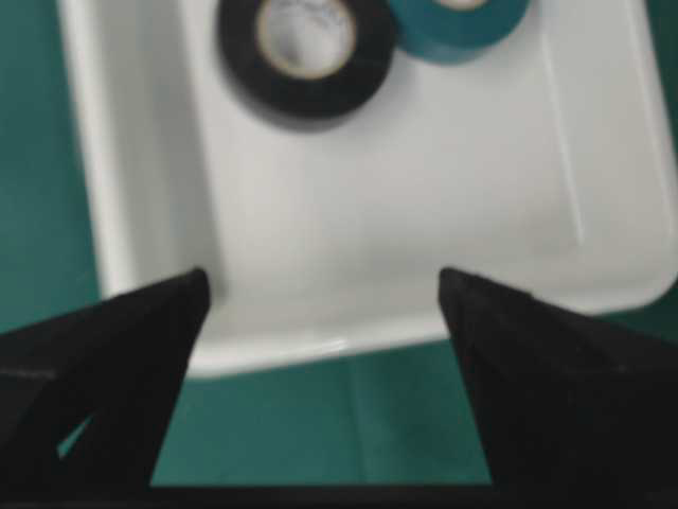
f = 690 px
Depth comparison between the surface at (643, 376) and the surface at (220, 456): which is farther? The farther one is the surface at (220, 456).
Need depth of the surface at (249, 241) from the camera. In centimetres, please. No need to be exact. 28 cm from the camera.
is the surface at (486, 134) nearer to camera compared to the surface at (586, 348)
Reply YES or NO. NO
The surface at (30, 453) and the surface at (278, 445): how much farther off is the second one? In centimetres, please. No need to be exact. Depth difference is 19 cm.
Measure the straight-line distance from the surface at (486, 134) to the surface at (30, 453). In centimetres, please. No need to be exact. I'd say 26 cm.
